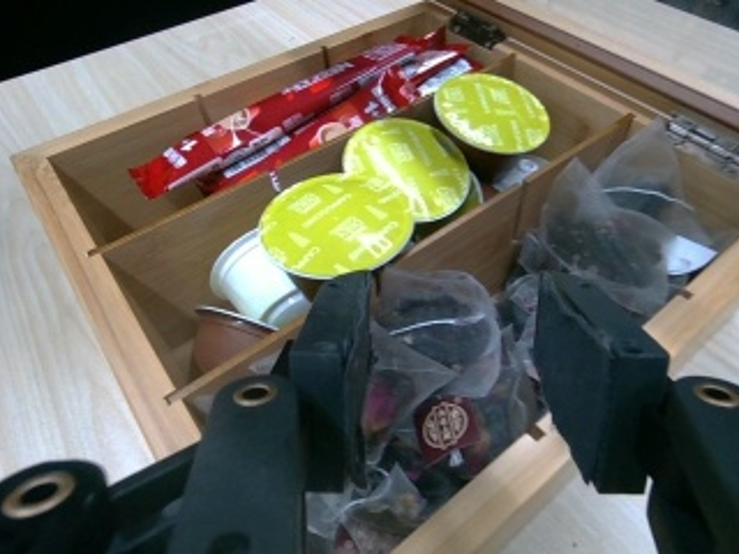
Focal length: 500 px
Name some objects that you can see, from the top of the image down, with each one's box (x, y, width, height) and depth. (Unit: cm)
red snack stick packet: [129, 42, 291, 157]; 21.4 cm
red snack stick packet: [199, 46, 281, 150]; 23.1 cm

